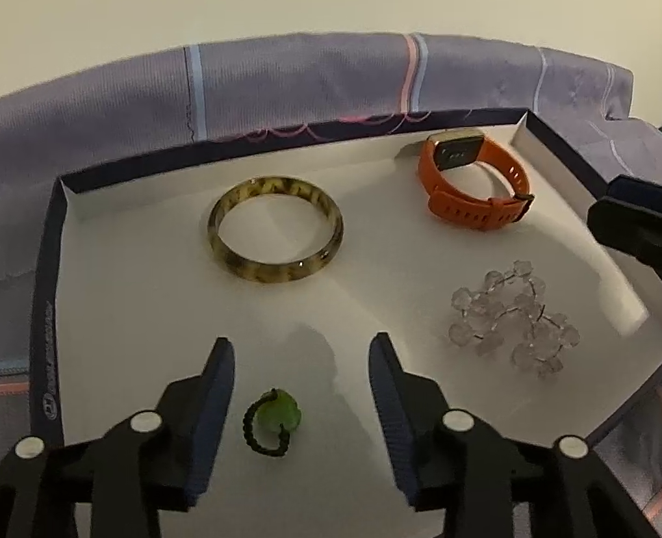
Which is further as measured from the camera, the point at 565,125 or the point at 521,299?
the point at 565,125

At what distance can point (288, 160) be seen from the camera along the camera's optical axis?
0.202 metres

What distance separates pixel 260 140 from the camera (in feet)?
0.627

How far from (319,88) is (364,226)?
13.2 cm

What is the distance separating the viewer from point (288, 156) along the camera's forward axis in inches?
7.92

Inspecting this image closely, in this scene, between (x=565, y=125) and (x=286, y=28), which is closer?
(x=286, y=28)

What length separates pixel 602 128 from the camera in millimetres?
311

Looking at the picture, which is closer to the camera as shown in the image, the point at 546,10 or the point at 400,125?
the point at 400,125

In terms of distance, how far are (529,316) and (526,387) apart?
3.7 centimetres

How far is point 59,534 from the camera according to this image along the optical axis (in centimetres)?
5.1

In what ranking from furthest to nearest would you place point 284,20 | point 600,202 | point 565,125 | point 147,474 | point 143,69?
point 565,125 > point 284,20 > point 143,69 > point 600,202 > point 147,474

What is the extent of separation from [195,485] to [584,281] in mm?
210

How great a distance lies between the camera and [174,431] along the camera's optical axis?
76 mm

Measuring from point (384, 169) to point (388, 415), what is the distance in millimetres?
155

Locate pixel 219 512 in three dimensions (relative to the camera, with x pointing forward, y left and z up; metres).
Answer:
(0.109, 0.034, -0.081)

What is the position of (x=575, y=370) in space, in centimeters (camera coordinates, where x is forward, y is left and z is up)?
(15.5, -11.4, -4.8)

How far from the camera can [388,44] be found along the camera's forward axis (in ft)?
0.875

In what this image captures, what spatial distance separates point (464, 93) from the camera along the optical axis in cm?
31.8

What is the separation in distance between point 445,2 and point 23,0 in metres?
0.319

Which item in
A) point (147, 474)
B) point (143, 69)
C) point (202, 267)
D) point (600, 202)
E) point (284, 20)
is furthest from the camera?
point (284, 20)

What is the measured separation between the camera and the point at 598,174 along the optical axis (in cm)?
20.9

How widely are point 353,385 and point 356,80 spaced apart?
0.224 meters

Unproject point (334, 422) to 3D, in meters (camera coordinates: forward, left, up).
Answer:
(0.134, -0.002, -0.055)
